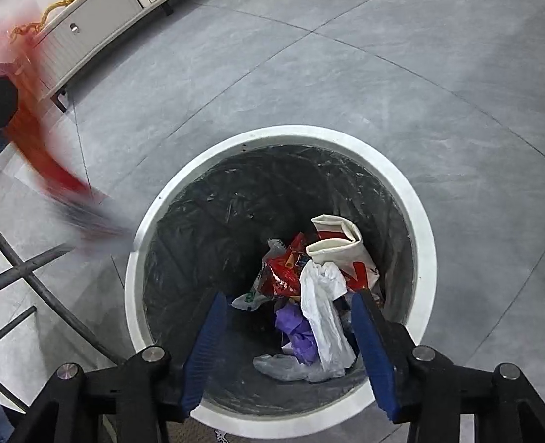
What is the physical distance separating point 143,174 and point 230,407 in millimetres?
656

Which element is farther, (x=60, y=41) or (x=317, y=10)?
(x=60, y=41)

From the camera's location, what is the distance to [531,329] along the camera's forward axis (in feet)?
1.022

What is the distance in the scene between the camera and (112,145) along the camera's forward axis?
0.836m

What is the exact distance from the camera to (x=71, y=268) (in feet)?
2.186

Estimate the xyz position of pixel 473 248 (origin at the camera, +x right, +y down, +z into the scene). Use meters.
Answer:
(0.313, 0.044, 0.399)

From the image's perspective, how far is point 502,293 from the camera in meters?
0.354

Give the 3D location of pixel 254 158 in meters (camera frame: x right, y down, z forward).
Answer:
(-0.017, -0.059, 0.279)

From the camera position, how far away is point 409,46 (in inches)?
24.92

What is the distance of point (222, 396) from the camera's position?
0.205 m

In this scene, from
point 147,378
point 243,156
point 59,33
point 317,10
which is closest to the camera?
point 147,378

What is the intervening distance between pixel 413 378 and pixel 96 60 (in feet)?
5.843

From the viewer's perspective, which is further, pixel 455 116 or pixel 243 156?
pixel 455 116

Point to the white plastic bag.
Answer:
(322, 309)

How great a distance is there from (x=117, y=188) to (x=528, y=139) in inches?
38.19

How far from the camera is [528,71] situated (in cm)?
48.8

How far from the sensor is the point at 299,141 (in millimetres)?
256

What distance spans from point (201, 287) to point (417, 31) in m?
0.831

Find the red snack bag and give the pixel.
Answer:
(45, 150)
